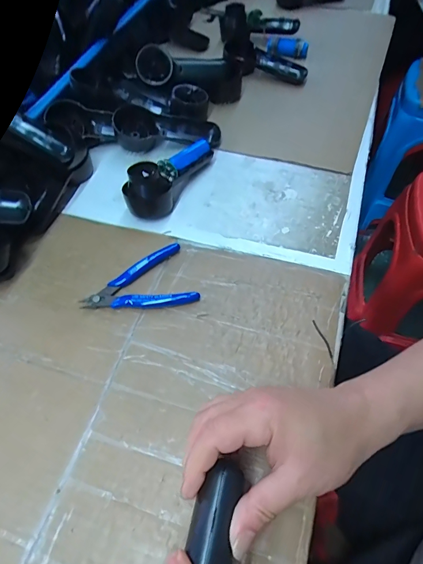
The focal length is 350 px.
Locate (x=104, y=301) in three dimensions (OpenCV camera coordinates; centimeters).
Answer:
(-11.4, 2.1, 37.1)

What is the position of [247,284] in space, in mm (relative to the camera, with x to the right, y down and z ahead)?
(40, 3, 383)

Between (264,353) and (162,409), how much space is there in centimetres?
10.8

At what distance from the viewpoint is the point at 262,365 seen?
332mm

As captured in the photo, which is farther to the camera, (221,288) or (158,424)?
(221,288)

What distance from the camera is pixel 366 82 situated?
0.586m

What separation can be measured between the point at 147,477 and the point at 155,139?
43.1 cm

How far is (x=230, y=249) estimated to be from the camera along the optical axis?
0.411m

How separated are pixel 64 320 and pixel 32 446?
0.122 metres

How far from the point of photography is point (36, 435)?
30.9 cm

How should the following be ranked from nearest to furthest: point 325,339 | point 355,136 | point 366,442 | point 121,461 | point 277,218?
point 366,442, point 121,461, point 325,339, point 277,218, point 355,136

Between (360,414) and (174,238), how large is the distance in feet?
0.907

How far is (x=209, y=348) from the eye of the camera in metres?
0.345

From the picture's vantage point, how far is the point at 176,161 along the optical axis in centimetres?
44.5

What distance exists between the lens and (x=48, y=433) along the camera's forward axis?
0.309m

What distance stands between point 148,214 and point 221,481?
30.9 cm

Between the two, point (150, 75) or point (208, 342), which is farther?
point (150, 75)

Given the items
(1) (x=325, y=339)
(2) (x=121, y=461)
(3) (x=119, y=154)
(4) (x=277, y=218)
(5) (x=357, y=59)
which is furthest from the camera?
(5) (x=357, y=59)

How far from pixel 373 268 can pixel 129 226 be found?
1067mm

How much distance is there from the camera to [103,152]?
1.714 feet

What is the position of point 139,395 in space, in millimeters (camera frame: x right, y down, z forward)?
(-67, 105, 323)

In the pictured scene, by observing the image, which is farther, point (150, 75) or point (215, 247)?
point (150, 75)

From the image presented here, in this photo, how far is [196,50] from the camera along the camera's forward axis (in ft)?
2.226
